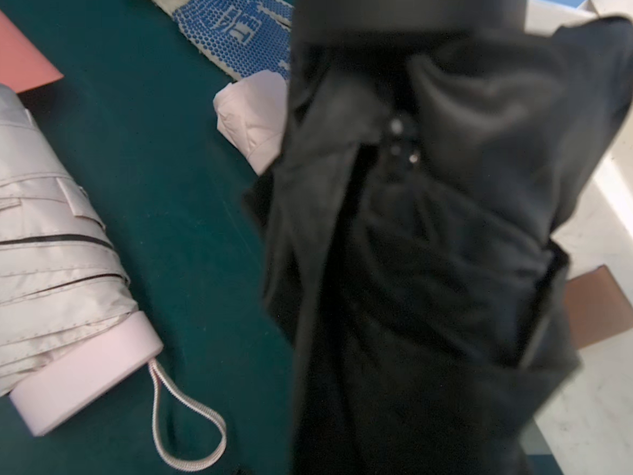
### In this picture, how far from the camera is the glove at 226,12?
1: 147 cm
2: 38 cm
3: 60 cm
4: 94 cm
2

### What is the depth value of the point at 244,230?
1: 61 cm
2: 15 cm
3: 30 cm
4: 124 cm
3

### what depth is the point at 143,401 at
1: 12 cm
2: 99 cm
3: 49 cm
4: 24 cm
4

